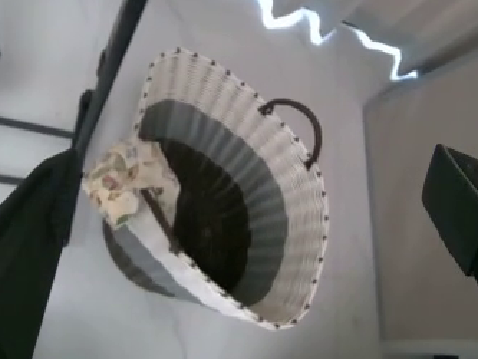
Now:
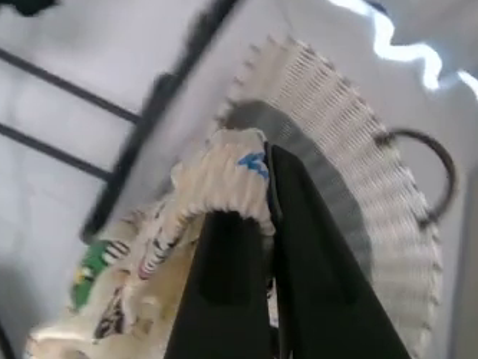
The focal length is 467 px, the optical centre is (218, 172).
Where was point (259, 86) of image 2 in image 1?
[164, 90]
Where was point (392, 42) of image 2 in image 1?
[274, 14]
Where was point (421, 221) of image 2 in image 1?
[306, 163]
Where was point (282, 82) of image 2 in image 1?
[181, 82]
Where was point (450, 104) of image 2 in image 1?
[337, 50]
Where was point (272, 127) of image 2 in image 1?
[183, 117]
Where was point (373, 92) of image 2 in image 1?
[269, 59]
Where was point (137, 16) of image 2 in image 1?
[49, 45]
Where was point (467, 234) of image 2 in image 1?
[372, 158]
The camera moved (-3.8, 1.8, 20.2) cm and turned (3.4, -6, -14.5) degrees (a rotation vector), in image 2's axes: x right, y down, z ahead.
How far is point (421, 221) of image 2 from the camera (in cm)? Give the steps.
Match in image 1: (306, 163)
Lens distortion: small
Corrected for the turn = (306, 163) rotated by (-3.4, 6, 14.5) degrees = (353, 220)
Parallax in x = 353 - 421 = -68 px
Pixels from centre = 353 - 218 = 135 px
Depth = (focal length * move right - pixels from centre * move ahead) / parallax = (467 * (-3.8) - 135 * 20.2) / (-68) = (-1774.6 - 2727) / (-68) = -4501.6 / (-68) = 66.2 cm
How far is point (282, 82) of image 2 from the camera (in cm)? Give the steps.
Match in image 1: (181, 82)
Lens distortion: small
Corrected for the turn = (181, 82) rotated by (-3.4, 6, 14.5) degrees = (250, 110)
Parallax in x = 250 - 282 = -32 px
Pixels from centre = 250 - 218 = 32 px
Depth = (focal length * move right - pixels from centre * move ahead) / parallax = (467 * (-3.8) - 32 * 20.2) / (-32) = (-1774.6 - 646.4) / (-32) = -2421 / (-32) = 75.7 cm
